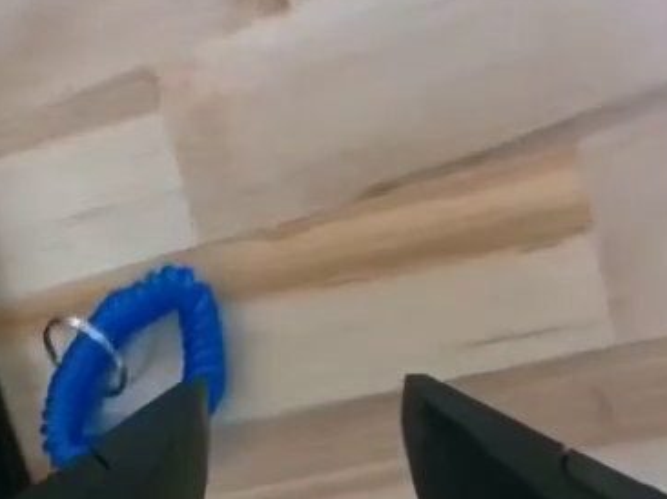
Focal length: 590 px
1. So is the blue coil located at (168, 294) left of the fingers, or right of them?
left
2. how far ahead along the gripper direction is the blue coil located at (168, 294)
3.5 cm
